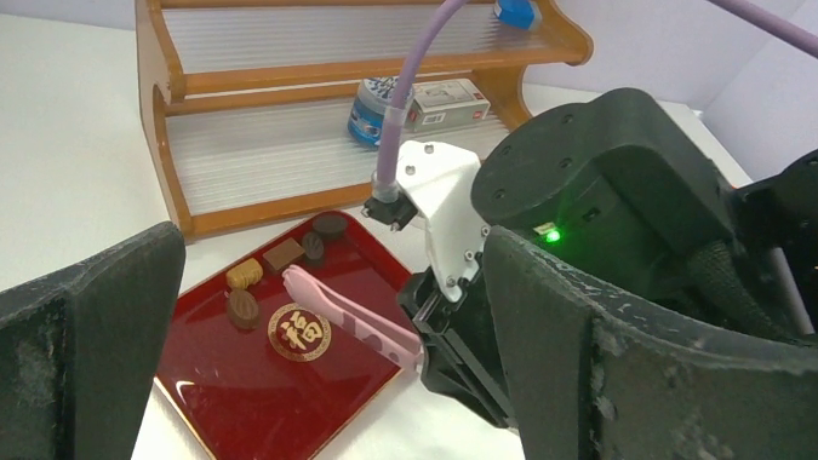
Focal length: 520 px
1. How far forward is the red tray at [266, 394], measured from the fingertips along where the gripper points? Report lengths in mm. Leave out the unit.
44
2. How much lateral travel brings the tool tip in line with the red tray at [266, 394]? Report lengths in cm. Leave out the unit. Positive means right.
-6.3
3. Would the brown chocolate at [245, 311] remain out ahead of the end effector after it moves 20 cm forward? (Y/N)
N
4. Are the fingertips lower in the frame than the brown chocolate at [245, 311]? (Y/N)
N
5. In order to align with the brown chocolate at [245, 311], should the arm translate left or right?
left
